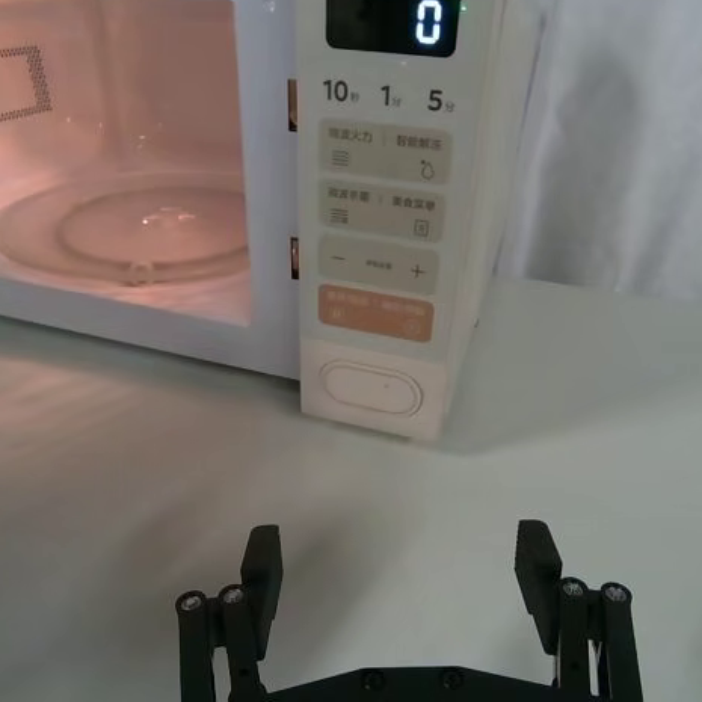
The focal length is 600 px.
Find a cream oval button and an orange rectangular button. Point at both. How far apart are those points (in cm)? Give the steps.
Cream oval button: at (367, 385), depth ≈ 32.0 cm
Orange rectangular button: at (378, 313), depth ≈ 29.5 cm
Offset in the image plane ≈ 3.8 cm
Depth offset = 32.0 - 29.5 = 2.5 cm
Distance = √(offset in the image plane² + depth offset²) = √(3.8² + 2.5²) = 4.5 cm
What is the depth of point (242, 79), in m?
0.256
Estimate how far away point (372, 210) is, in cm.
26.9
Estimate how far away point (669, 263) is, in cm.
57.9
